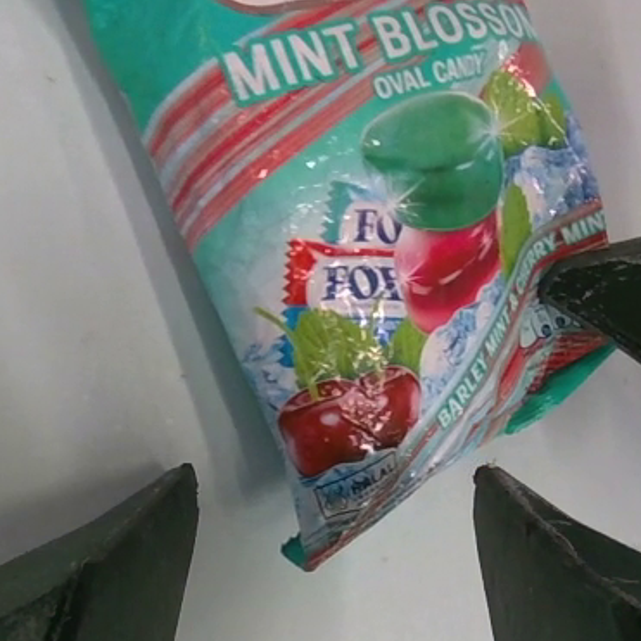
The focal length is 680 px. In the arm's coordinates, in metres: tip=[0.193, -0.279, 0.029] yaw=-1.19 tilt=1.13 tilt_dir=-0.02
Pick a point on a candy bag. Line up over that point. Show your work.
Candy bag: pixel (368, 151)
Going straight down, the gripper lands at: (329, 486)
Offset right in the image: about -0.001 m
Offset up in the image: about 0.070 m
Image right, in the arm's axes = (cos(yaw), sin(yaw)) = (cos(-1.19), sin(-1.19)) = (0.372, -0.928)
Image up, in the arm's axes = (-sin(yaw), cos(yaw)) = (0.928, 0.372)
Move = offset right * image right + offset up * image up = -0.001 * (0.372, -0.928) + 0.070 * (0.928, 0.372) = (0.065, 0.027) m
Target = tip + move = (0.193, -0.279) + (0.065, 0.027) = (0.258, -0.252) m
Distance to move = sqrt(0.065^2 + 0.027^2) = 0.070 m
Lined up before moving (within 0.02 m)? 0.070 >= 0.02, so no
